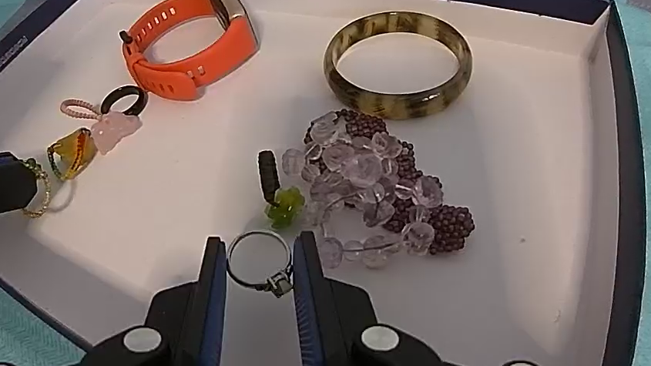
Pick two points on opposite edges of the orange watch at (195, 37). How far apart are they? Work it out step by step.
True span: about 5.9 cm
Endpoints: (135, 82), (241, 3)
Span in the image = sqrt((241 - 135)^2 + (82 - 3)^2) = 132 px
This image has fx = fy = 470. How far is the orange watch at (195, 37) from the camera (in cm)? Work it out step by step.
Depth = focal length * true span / span in the image = 470 * 5.9 / 132 = 21.0 cm
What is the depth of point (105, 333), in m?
0.138
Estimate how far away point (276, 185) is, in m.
0.154
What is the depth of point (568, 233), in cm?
12.3
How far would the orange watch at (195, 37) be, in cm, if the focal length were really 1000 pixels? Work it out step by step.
Depth = focal length * true span / span in the image = 1000 * 5.9 / 132 = 44.7 cm
